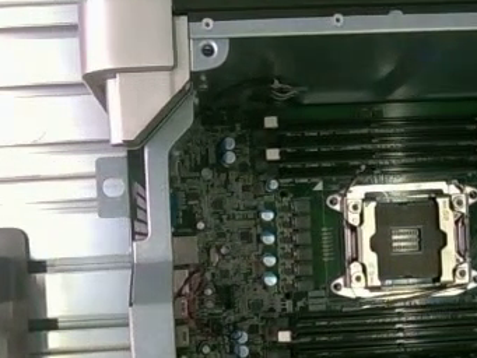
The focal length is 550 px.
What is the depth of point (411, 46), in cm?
23.5
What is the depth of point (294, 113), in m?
0.353
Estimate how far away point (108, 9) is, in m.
0.206
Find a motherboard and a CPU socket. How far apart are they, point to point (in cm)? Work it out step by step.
Motherboard: pixel (393, 273), depth: about 35.9 cm
CPU socket: pixel (406, 241), depth: about 35.9 cm
Offset across the image: about 2.3 cm
Depth offset = 35.9 - 35.9 = 0.0 cm
Distance = sqrt(offset across the image^2 + depth offset^2) = sqrt(2.3^2 + 0.0^2) = 2.3 cm
